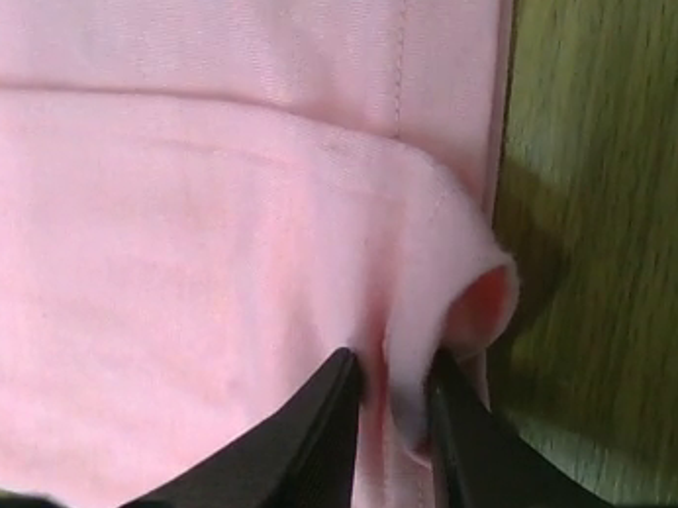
What's the z-distance of pixel (408, 499) from the camera? I need it in inches. A rough figure will do.
6
Tell me whether pixel (530, 391) is closer to the camera than pixel (49, 214). (yes/no)
yes
What's the z-distance of pixel (416, 271) from the camera? I need it in inches. A rough figure will do.
6
camera to pixel (238, 75) distance pls
I need it in inches. A rough figure will do.
6
What is the depth value of pixel (500, 210)? I need it in inches. A rough figure will do.
6
Depth estimate for pixel (535, 152), please. I need it in inches. A rough figure will do.
5
What's the straight distance from pixel (49, 214) over to pixel (535, 152)? I need it in inches. A rough figure will do.
5
Could you tell me how far apart pixel (416, 271) and pixel (408, 499) really are? I need it in inches. A rough figure will do.
2
